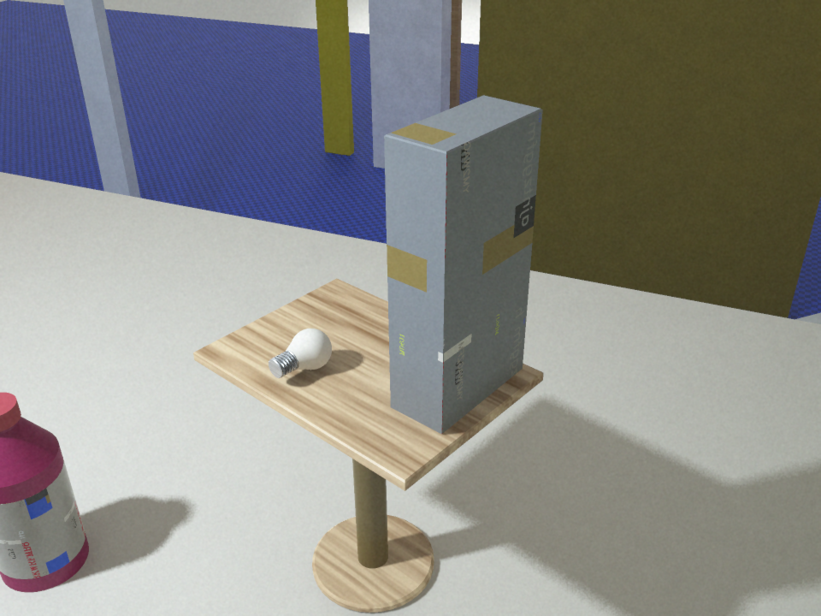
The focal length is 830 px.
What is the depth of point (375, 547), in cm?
63.0
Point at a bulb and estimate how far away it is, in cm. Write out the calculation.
Location: (303, 353)
Edges: (281, 377), (325, 335)
Size in pixels = √((325 − 281)² + (377 − 335)²) = 61 px
Real size ≈ 3.9 cm
Depth = focal length × real size / size in pixels = 830 × 3.9 / 61 = 53.1 cm
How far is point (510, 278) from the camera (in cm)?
49.1
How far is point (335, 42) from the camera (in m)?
3.115
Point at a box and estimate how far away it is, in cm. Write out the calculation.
Location: (458, 254)
Edges: (439, 432), (465, 103)
Size in pixels = √((465 − 439)² + (432 − 103)²) = 330 px
Real size ≈ 18.9 cm
Depth = focal length × real size / size in pixels = 830 × 18.9 / 330 = 47.5 cm
